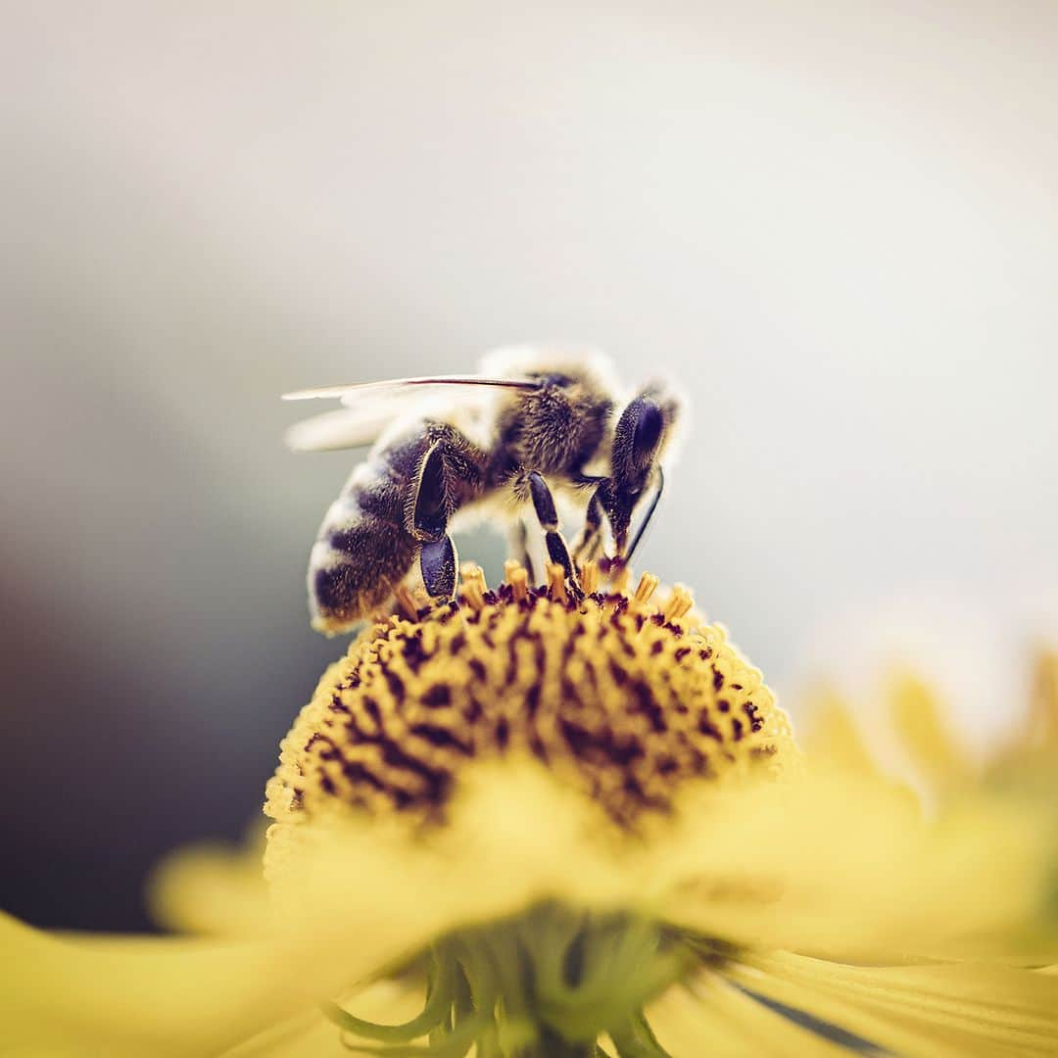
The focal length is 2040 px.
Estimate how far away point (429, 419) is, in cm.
6.6
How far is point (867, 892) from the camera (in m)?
0.055
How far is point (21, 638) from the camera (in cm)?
8.2
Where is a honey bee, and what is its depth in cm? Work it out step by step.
Position in the image: (480, 471)
Edges: (321, 525), (677, 408)
Size in the image = sqrt((677 - 321)**2 + (525 - 408)**2) = 375 px
Physical size ~ 1.2 cm
Distance from the camera = focal length * physical size / size in the image = 2040 * 1.2 / 375 = 6.5 cm
